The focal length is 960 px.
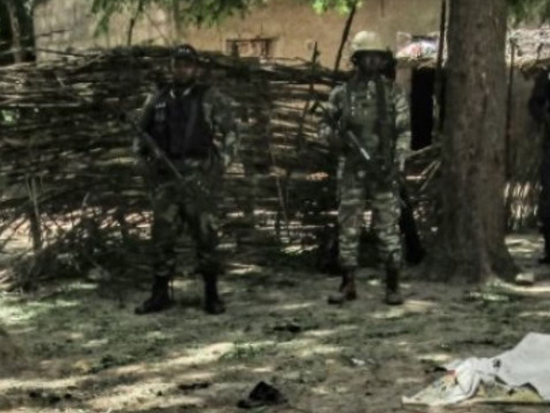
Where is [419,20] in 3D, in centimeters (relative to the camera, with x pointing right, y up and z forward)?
(266, 344, 1798)

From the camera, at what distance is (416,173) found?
29.5 feet

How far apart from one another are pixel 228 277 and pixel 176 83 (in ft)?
6.88

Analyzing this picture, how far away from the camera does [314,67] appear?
8.57 meters

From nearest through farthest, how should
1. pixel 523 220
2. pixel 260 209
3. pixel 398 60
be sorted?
pixel 260 209 < pixel 523 220 < pixel 398 60

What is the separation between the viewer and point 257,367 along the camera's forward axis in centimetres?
538

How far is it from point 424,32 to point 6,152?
11925 millimetres

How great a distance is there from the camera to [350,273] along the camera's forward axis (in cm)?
701

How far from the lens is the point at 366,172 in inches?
269

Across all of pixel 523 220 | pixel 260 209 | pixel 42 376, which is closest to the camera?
pixel 42 376

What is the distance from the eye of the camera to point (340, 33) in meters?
17.2

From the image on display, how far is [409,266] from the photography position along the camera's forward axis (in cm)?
832

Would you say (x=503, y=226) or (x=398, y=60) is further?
(x=398, y=60)

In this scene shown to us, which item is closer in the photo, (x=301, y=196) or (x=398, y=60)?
(x=301, y=196)

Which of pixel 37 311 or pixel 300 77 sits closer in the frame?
pixel 37 311

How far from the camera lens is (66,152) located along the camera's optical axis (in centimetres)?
780

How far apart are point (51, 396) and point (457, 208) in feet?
12.3

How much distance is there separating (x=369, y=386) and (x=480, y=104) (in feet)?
10.3

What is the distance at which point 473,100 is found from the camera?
7373 mm

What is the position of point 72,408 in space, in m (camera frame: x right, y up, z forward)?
(-1.01, -1.01, 4.74)

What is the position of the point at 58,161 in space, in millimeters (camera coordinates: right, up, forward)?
(-1773, 368, 7779)

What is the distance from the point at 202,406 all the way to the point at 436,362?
1386 millimetres

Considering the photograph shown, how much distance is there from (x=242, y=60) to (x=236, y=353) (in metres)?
3.37
